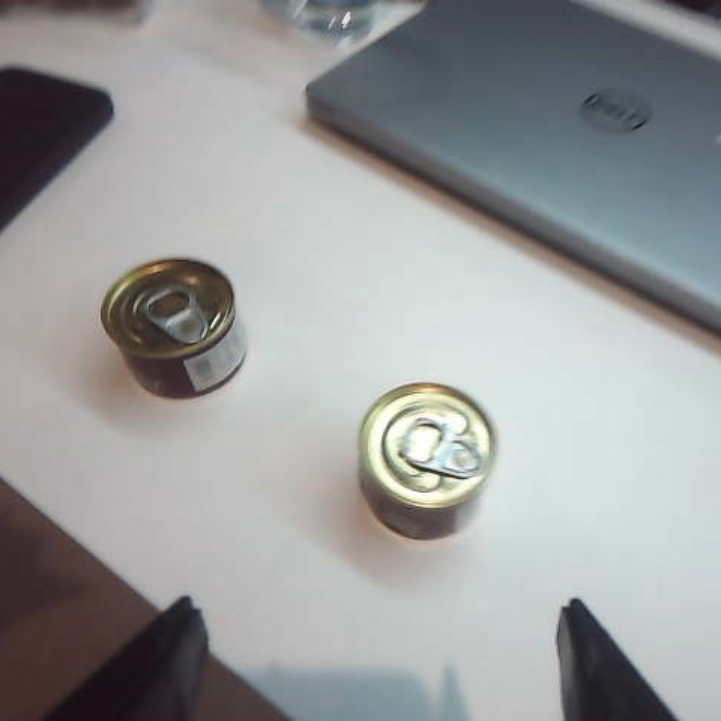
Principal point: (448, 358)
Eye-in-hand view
vector from the fingertips to the black phone, camera axes (x right, y down, z forward), in cm?
Answer:
(-23.5, -17.5, 30.1)
Assuming camera axes x right, y down, z forward, what's the position vector of the silver laptop with respect to the gripper fingertips, in cm?
Answer:
(14.1, -14.6, 30.3)
